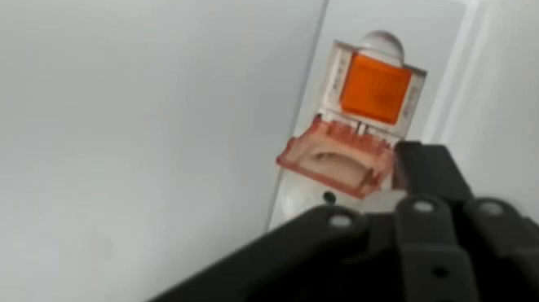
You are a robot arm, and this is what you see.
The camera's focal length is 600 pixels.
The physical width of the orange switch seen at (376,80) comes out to 2.0cm.
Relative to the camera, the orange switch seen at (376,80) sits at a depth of 20.0cm.
